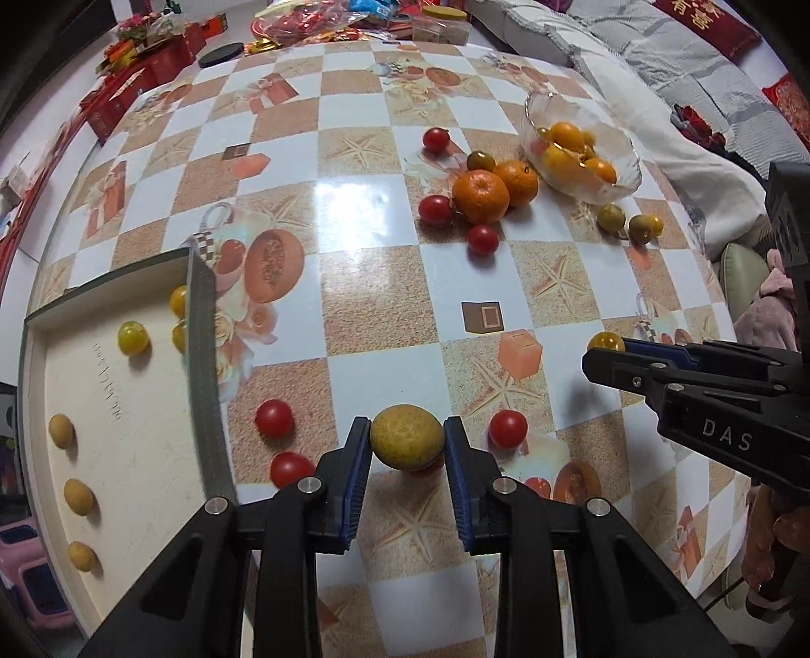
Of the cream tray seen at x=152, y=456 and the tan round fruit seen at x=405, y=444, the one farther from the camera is the cream tray.
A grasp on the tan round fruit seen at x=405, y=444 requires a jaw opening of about 1in.
